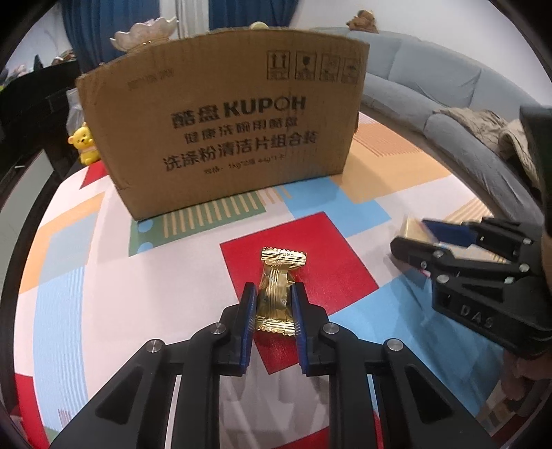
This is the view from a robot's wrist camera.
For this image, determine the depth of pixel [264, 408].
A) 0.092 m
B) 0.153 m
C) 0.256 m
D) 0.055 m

A) 0.092 m

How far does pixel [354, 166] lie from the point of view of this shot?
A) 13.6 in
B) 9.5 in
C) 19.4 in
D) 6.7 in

B) 9.5 in

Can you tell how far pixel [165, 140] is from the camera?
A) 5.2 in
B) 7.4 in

A) 5.2 in

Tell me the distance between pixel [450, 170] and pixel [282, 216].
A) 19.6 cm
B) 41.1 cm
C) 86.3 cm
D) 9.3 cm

C) 86.3 cm

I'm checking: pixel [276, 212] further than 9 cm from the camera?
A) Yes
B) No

A) Yes

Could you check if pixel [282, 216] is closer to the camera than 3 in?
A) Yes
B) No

B) No

